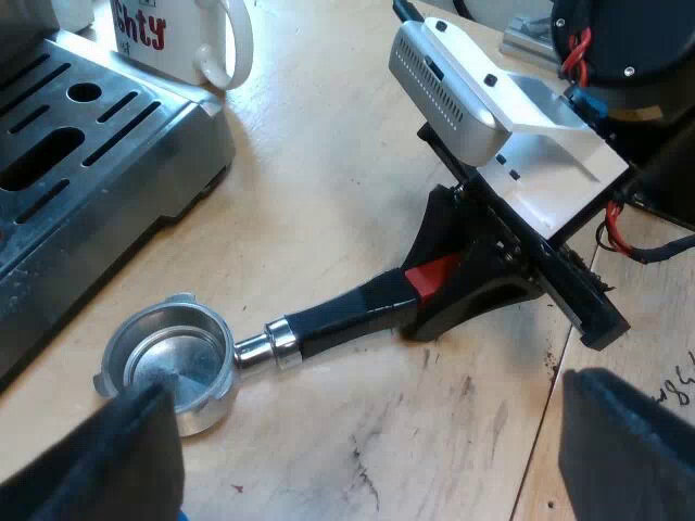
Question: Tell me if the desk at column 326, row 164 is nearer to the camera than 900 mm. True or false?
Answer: True

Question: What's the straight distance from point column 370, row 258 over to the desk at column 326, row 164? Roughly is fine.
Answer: 89 mm

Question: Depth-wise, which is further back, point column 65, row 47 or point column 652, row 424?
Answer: Point column 65, row 47

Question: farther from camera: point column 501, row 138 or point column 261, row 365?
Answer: Point column 261, row 365

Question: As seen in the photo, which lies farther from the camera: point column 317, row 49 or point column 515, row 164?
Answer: Point column 317, row 49

